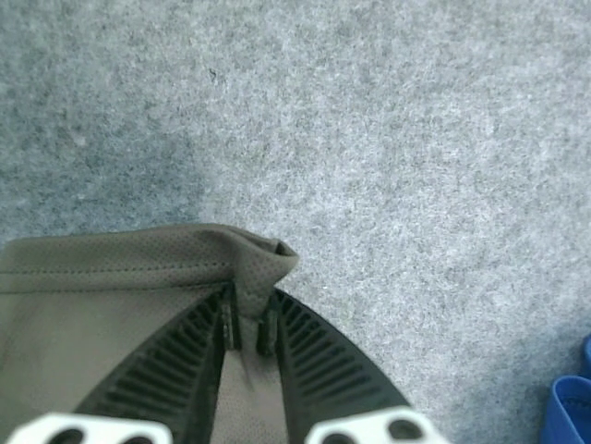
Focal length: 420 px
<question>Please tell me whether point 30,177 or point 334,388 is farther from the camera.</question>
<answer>point 30,177</answer>
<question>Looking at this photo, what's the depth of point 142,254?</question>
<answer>approximately 15.0 cm</answer>
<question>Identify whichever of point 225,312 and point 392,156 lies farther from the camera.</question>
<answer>point 392,156</answer>
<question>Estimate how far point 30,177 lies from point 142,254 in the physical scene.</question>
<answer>approximately 5.9 cm</answer>
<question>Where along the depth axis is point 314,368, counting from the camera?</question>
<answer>approximately 9.6 cm</answer>
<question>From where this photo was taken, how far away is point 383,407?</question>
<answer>approximately 8.3 cm</answer>
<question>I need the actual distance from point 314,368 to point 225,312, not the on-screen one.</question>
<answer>approximately 3.6 cm</answer>
